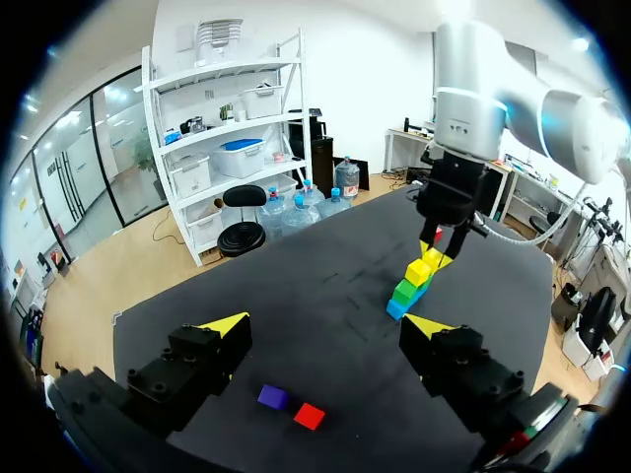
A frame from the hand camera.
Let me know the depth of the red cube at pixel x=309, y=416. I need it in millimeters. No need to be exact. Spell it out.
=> One hundred ninety-one millimetres.
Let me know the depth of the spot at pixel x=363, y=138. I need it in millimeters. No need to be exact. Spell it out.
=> Two thousand three hundred forty-three millimetres.
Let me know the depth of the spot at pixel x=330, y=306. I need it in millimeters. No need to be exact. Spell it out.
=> Three hundred sixty-five millimetres.
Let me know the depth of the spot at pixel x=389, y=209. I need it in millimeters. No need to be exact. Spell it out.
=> Six hundred forty-five millimetres.
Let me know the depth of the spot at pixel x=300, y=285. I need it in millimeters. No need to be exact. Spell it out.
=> Four hundred seven millimetres.
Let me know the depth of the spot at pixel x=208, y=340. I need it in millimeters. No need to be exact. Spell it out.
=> Sixty-four millimetres.
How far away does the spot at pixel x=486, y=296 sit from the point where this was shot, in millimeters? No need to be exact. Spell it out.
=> Three hundred forty-seven millimetres.
